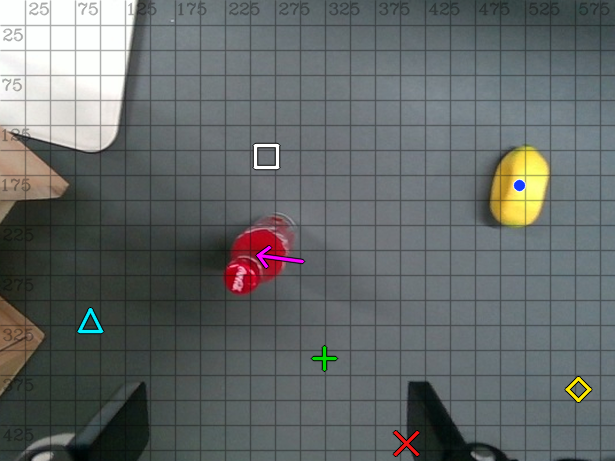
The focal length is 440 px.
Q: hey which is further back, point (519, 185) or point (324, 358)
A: point (324, 358)
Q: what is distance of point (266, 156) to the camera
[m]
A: 0.516 m
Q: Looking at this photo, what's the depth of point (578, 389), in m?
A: 0.536 m
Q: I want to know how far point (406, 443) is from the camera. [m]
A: 0.567 m
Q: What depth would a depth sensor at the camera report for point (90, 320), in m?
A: 0.573 m
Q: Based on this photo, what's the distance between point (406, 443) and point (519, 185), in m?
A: 0.353 m
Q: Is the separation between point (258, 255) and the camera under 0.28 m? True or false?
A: false
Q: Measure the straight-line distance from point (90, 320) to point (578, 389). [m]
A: 0.623 m
